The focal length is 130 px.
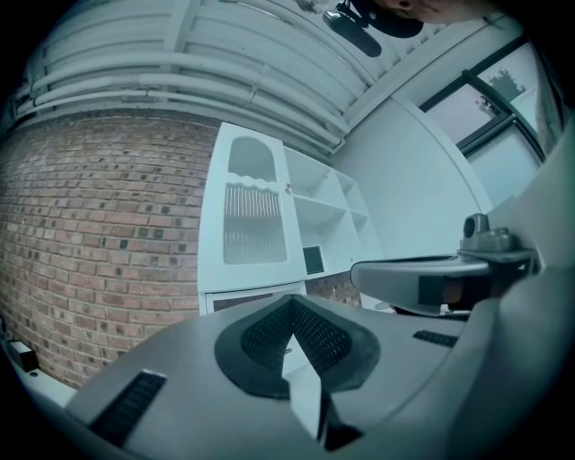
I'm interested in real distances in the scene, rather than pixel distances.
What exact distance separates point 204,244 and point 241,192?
0.20 metres

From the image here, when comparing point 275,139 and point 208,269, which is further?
point 275,139

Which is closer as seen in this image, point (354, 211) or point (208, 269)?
point (208, 269)

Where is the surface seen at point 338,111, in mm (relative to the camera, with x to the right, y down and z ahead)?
(575, -1382, 1262)

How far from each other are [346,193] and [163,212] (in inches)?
46.99

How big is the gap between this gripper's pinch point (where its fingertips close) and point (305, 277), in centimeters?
31.4

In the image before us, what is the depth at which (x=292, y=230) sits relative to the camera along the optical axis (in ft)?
1.46

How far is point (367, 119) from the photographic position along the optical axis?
1166mm

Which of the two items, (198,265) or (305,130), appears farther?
(305,130)

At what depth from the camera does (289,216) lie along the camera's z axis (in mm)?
461

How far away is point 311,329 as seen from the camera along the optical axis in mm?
77

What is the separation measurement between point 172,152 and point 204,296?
0.86 meters

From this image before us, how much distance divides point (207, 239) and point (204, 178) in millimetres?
560

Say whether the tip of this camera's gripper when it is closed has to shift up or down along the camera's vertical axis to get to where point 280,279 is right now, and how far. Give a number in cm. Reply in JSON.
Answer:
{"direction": "down", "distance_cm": 9.0}

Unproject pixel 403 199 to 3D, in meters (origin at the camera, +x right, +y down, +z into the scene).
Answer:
(0.952, -0.246, 0.923)

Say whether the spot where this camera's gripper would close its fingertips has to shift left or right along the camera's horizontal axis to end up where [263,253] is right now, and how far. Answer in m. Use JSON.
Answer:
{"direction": "left", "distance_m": 0.081}

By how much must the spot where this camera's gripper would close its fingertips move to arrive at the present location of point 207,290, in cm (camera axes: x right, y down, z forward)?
(-19.1, 8.5, 14.8)

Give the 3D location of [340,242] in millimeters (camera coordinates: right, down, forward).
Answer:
(298, 80, 758)

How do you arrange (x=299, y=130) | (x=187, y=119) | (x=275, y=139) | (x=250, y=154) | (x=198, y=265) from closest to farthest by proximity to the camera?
(x=198, y=265) < (x=250, y=154) < (x=275, y=139) < (x=187, y=119) < (x=299, y=130)

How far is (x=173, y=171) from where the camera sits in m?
0.58

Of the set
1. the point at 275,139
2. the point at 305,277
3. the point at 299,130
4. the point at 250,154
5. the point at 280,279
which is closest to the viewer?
the point at 280,279

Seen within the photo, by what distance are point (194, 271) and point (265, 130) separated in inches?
51.55

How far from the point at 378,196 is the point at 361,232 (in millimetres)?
493

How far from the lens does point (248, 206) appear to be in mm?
404

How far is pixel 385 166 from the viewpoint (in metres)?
1.05

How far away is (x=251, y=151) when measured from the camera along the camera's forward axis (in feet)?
1.66

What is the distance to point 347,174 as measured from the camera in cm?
141.6
